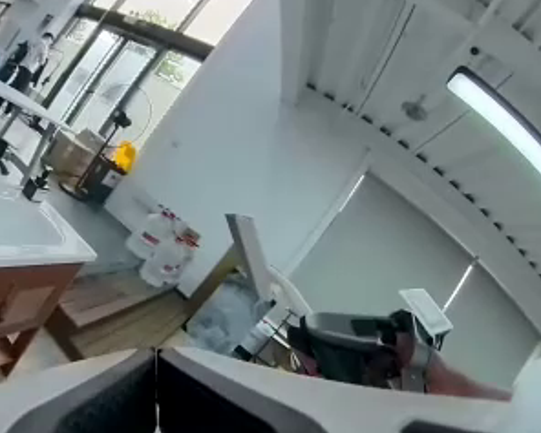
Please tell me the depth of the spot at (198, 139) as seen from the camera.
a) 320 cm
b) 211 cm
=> a
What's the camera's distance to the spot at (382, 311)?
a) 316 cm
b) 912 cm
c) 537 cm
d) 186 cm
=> a
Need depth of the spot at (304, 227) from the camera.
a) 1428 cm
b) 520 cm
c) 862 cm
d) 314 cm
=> d
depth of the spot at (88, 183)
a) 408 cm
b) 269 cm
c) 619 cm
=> b
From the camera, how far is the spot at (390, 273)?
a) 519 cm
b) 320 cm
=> b
